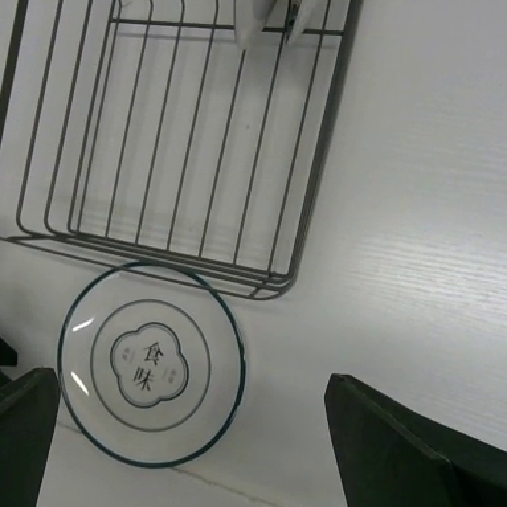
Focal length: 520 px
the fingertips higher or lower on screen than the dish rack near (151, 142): lower
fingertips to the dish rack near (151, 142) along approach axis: 13 inches
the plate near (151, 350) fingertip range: 13 inches
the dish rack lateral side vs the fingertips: left
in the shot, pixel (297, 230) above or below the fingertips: above
